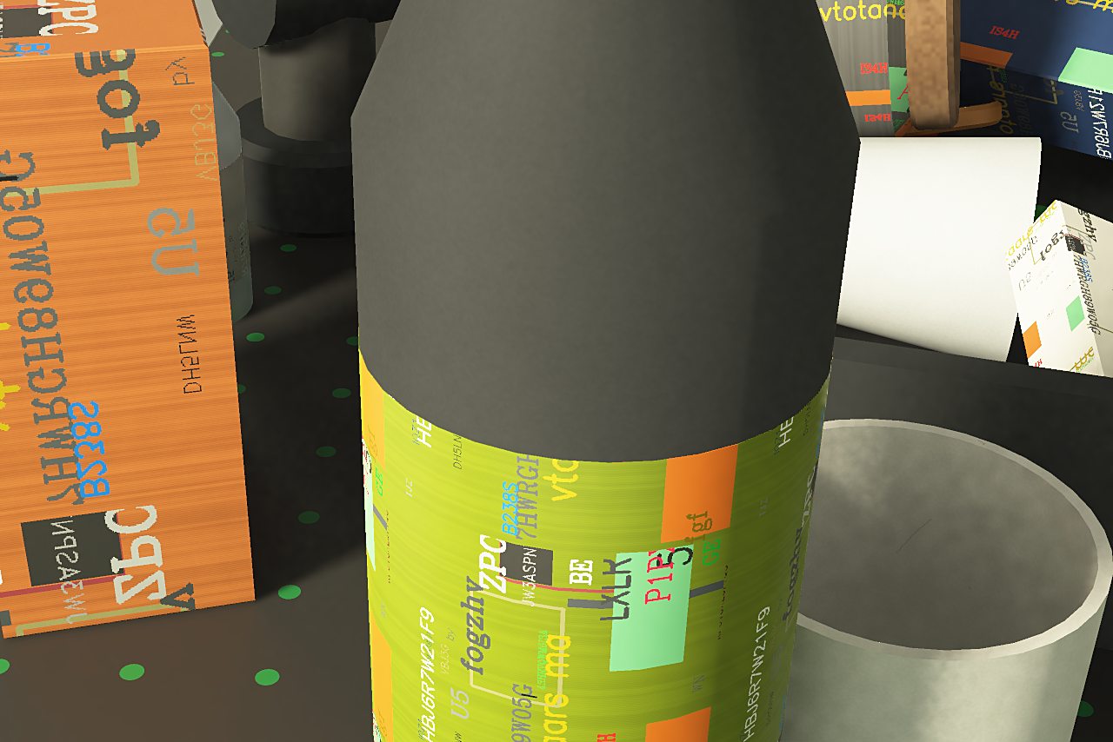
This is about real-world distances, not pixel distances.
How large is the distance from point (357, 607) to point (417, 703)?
6.64 inches

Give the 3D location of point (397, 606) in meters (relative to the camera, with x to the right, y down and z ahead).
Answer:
(-0.026, 0.038, 0.263)

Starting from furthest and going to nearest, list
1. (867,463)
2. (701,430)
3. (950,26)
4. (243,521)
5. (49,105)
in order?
(950,26), (243,521), (867,463), (49,105), (701,430)

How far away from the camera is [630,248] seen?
0.21 meters

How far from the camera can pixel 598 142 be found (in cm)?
21.0

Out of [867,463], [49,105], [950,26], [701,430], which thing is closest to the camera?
[701,430]

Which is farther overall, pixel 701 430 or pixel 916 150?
pixel 916 150

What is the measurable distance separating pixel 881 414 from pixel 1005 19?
238 millimetres

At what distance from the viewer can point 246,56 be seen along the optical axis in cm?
79.1

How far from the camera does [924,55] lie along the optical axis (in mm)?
517

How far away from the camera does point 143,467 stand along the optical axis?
404mm

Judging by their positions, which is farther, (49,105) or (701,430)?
(49,105)

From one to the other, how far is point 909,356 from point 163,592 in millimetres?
202

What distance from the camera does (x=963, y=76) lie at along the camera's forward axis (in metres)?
0.59

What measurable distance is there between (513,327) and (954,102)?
34.8cm

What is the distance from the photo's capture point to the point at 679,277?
0.22 m

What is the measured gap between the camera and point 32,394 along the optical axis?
0.39 meters

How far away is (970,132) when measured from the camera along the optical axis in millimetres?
726

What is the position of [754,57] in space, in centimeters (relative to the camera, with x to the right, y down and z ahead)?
(2.6, -4.1, 21.4)

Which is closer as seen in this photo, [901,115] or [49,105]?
[49,105]

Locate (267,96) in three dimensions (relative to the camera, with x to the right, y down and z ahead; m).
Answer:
(-0.110, -0.104, 0.616)

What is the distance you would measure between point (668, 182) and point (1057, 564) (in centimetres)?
19.0

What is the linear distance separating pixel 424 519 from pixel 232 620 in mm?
197
